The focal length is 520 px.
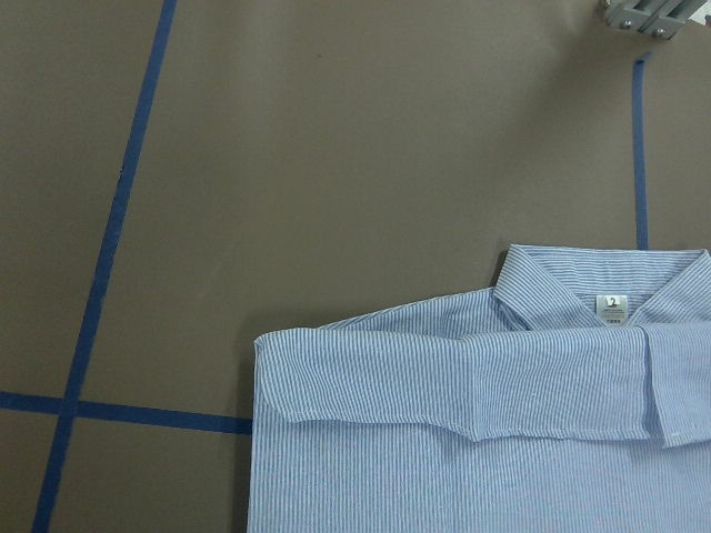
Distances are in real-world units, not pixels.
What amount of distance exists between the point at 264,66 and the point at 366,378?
9.69 inches

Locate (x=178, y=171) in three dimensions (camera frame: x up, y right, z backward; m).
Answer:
(0.069, -0.125, -0.363)

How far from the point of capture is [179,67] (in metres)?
0.382

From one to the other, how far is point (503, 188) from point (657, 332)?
0.150m

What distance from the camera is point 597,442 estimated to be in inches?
14.33

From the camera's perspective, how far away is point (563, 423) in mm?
357

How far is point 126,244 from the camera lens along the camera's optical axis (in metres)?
0.345

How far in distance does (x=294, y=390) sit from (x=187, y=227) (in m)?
0.136

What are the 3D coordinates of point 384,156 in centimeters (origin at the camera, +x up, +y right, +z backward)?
(8.6, 2.2, -39.2)

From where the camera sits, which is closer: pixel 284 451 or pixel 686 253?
pixel 284 451

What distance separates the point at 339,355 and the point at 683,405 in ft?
0.847

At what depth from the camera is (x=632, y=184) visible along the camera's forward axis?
422 mm

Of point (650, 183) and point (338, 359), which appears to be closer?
point (338, 359)

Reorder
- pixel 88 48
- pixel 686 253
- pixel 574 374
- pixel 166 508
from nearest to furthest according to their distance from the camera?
1. pixel 166 508
2. pixel 574 374
3. pixel 88 48
4. pixel 686 253

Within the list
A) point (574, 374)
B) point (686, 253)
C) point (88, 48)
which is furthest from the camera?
point (686, 253)

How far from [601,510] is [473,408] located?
0.406 ft

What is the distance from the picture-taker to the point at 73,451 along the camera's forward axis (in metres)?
0.311

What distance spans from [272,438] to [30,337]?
0.164 meters

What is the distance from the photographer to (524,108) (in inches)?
16.63

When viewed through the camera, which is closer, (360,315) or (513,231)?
(360,315)

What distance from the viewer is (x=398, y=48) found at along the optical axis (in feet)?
1.367

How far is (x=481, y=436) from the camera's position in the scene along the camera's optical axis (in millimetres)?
330

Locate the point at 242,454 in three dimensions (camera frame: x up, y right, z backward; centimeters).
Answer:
(-11.7, -7.1, -32.5)
